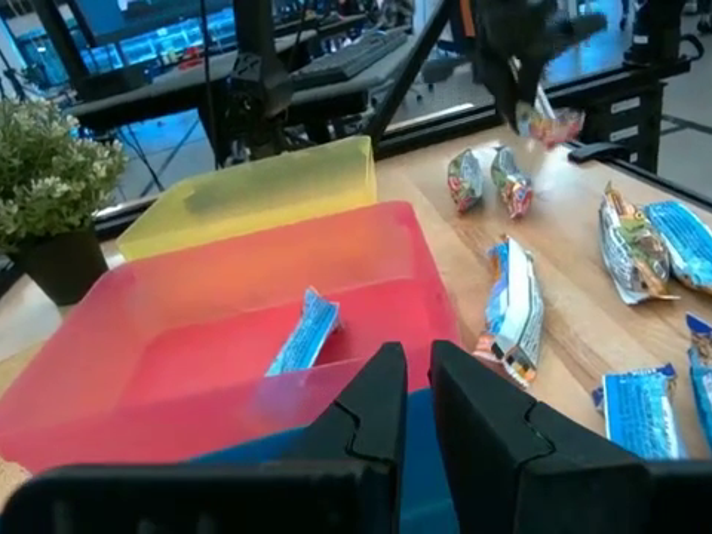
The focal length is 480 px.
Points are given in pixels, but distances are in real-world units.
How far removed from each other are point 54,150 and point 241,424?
368mm

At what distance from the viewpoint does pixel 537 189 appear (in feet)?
1.579

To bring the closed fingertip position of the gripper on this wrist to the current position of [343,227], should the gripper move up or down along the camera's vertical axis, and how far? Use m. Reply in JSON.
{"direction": "up", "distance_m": 0.051}

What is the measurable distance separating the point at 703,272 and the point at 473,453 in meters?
0.289

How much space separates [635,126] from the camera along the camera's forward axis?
70.4 centimetres

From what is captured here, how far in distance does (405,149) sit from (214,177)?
267mm

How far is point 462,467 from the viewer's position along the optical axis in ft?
0.269

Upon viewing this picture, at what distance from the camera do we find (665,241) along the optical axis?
1.062ft

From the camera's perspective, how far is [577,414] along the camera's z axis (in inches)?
9.66

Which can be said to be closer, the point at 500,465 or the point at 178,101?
the point at 500,465

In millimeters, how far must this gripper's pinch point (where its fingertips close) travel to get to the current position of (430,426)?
91

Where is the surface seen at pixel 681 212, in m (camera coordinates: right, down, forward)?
(0.232, -0.038, 0.333)

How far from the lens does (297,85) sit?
0.986 m

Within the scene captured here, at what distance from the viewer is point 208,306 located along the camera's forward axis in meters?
0.405

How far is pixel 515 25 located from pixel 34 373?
0.462 metres

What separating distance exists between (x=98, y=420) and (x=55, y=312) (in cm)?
34.5

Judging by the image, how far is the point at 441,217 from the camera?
0.479 metres

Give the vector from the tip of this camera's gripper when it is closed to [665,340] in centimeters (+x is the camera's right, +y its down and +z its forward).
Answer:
(16.7, 2.3, 16.4)

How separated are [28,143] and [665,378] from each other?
1.723ft

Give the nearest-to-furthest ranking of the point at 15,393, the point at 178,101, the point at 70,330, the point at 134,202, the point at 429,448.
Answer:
the point at 429,448, the point at 15,393, the point at 70,330, the point at 134,202, the point at 178,101

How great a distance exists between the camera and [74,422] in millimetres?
239

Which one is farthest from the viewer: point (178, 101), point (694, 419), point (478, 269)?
point (178, 101)

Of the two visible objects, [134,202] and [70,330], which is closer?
[70,330]

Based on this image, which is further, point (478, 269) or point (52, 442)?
point (478, 269)

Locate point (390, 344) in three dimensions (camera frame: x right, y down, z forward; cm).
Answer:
(0.8, 1.7, 10.4)

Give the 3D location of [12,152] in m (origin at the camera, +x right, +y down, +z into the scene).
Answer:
(-0.309, -0.104, 0.439)

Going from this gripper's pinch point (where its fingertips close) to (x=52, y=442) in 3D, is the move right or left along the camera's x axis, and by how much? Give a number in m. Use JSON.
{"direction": "left", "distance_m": 0.166}
